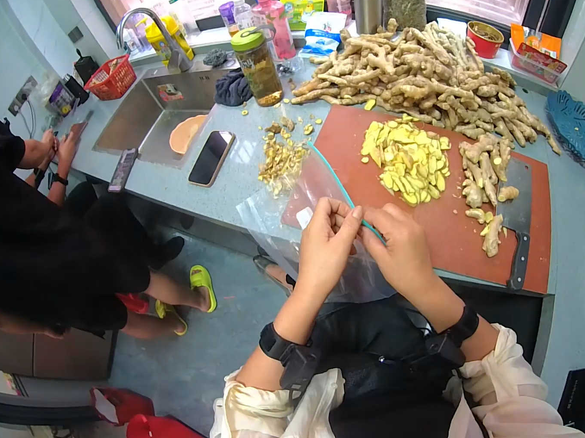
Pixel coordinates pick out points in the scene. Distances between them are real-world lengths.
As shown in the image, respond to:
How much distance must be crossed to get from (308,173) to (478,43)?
59.3 cm

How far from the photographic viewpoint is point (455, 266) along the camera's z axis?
0.377 meters

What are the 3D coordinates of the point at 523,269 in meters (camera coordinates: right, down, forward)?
(0.391, 0.097, 0.320)

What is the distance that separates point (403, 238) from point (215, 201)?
1.308 ft

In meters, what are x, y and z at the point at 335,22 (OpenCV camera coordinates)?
(0.113, -0.577, 0.614)

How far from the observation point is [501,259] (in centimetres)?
35.2

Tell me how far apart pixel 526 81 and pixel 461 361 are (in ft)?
2.505

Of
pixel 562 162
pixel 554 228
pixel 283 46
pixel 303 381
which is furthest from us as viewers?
pixel 283 46

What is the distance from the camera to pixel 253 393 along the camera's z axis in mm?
293

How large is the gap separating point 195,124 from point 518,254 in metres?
1.042

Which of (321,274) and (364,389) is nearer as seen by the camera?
(321,274)

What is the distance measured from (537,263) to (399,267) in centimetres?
31.5

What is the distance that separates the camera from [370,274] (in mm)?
392

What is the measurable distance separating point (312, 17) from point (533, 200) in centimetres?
77.8

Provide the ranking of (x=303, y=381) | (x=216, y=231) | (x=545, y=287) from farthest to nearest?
(x=216, y=231)
(x=545, y=287)
(x=303, y=381)

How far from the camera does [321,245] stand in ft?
1.022

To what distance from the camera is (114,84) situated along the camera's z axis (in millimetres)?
819

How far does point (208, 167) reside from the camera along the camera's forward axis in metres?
0.582

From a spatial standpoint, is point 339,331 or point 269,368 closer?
point 269,368

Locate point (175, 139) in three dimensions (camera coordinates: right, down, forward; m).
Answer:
(-0.452, -0.295, 0.908)

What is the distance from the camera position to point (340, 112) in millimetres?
551

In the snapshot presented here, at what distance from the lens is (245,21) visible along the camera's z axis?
0.598m
